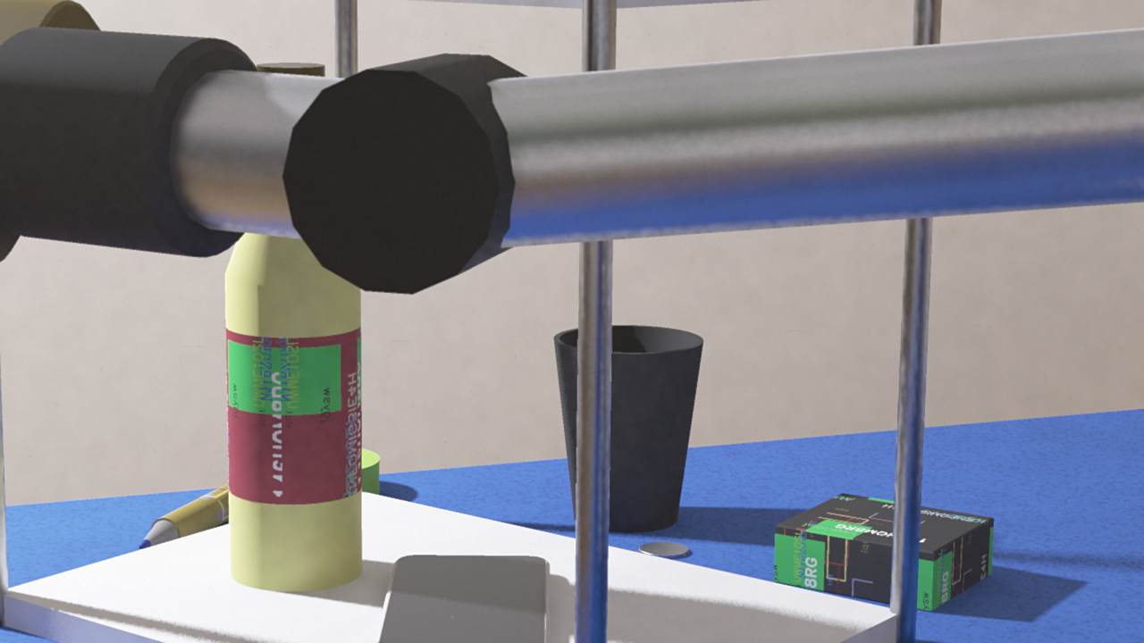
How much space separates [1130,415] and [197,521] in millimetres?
621

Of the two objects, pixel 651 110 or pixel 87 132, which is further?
pixel 87 132

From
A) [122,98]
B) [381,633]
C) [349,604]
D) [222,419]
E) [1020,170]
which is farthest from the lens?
[222,419]

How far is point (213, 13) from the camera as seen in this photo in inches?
136.43

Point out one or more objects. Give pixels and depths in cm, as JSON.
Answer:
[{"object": "cup", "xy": [639, 420], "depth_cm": 114.3}, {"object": "box", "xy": [861, 550], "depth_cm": 105.2}]

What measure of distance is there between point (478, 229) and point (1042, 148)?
14.4 centimetres

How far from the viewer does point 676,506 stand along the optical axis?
117.4 centimetres

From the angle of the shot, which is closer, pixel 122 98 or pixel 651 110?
pixel 651 110

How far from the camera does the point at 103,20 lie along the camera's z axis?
3436 millimetres

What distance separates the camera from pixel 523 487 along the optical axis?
1248mm

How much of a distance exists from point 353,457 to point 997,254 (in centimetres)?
288.2

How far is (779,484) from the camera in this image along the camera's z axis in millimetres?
1260

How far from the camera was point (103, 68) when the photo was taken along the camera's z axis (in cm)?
63.1

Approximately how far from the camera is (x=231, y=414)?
1012 mm

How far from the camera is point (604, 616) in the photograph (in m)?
0.80

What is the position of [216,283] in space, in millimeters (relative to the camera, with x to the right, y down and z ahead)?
(-553, -59, 3542)

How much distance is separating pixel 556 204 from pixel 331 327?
42.0cm

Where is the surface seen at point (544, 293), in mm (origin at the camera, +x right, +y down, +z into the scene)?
(-44, -45, 3644)
